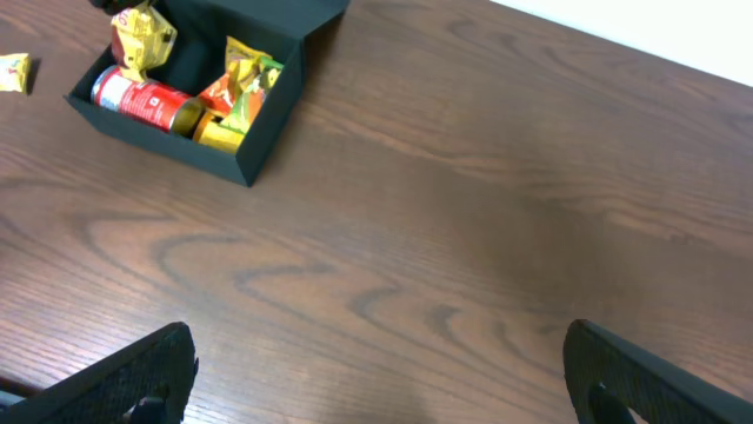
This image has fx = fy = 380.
Looking at the red can at pixel (150, 101), how wide is it in inches? Just the number.
Answer: 1.9
Next, the distance between the red can at pixel (150, 101) and the yellow snack packet at pixel (19, 74). (Unit: inches) Just the number.
Answer: 8.0
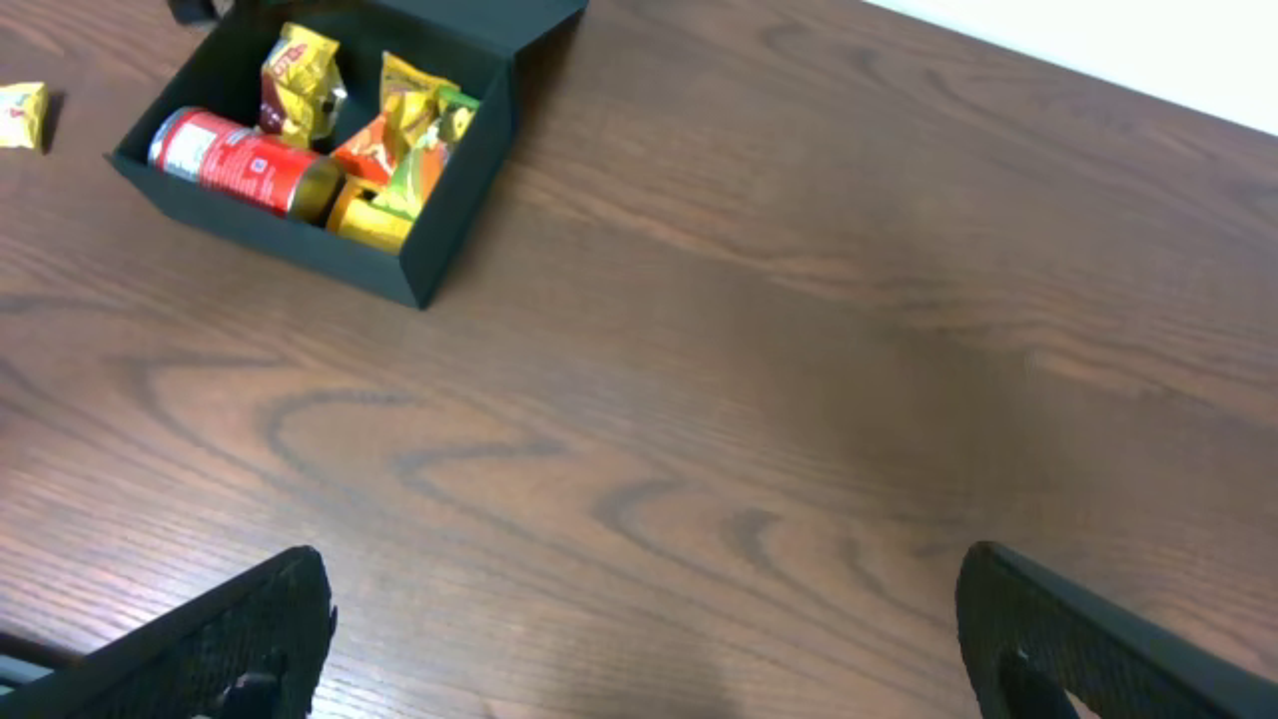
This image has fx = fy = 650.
Next, the distance between the box at pixel (460, 38) and the red can at pixel (214, 152). (Unit: inches) Just the number.
Answer: 7.2
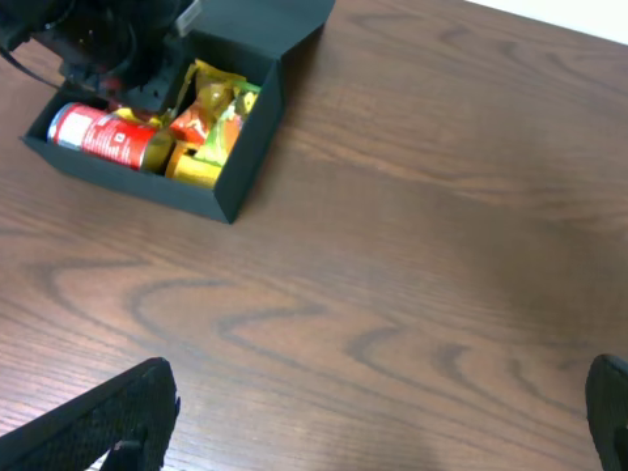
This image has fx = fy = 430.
Next, the distance between the red can at pixel (88, 130) and the box at pixel (263, 26). (Unit: inches) Just the number.
Answer: 11.3
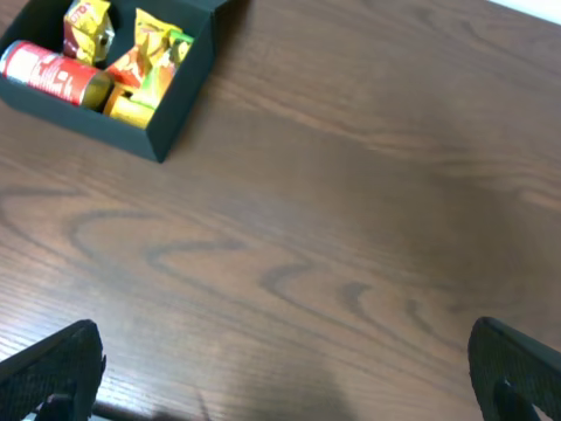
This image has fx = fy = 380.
Next, the distance between the red can at pixel (32, 64) and the box at pixel (37, 27). (Unit: inches) Just the number.
Answer: 2.8
